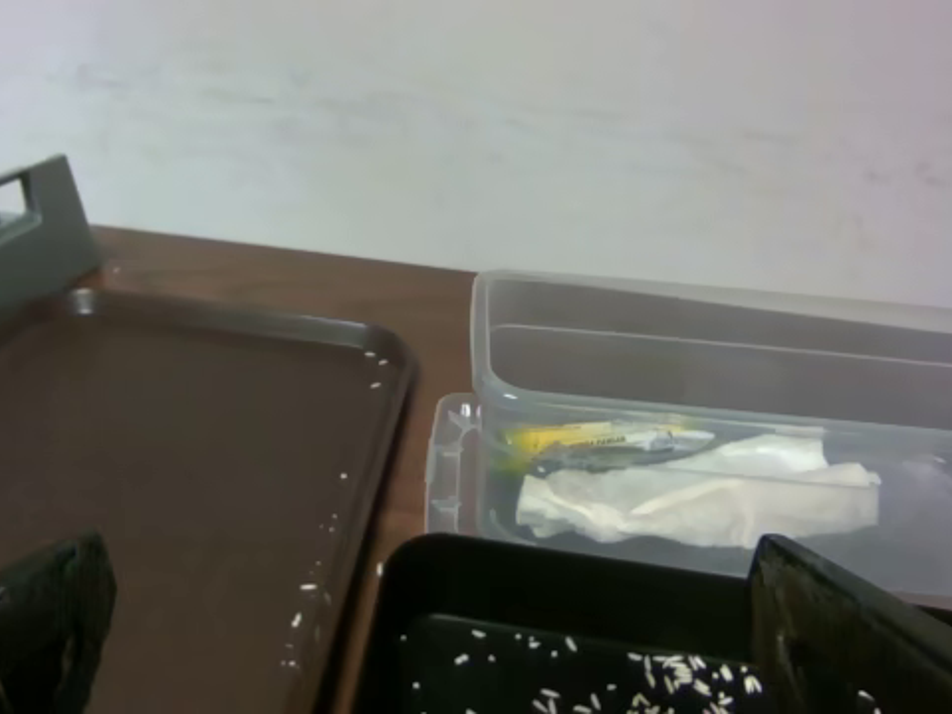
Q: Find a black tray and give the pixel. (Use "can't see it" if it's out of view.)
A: (467, 594)
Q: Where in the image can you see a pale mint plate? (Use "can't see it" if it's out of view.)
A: can't see it
